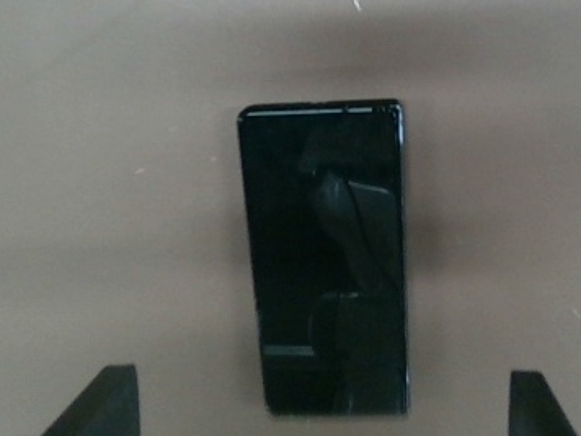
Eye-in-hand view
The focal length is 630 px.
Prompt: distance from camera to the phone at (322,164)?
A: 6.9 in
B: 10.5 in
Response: B: 10.5 in

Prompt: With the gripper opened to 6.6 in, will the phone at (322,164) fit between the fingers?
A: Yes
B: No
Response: A: Yes

